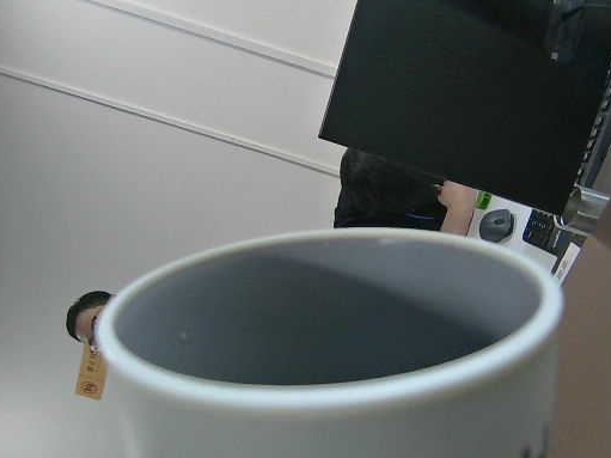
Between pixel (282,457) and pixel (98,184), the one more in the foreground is pixel (282,457).
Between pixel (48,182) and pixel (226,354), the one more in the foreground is pixel (226,354).
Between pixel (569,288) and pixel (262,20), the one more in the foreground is pixel (569,288).
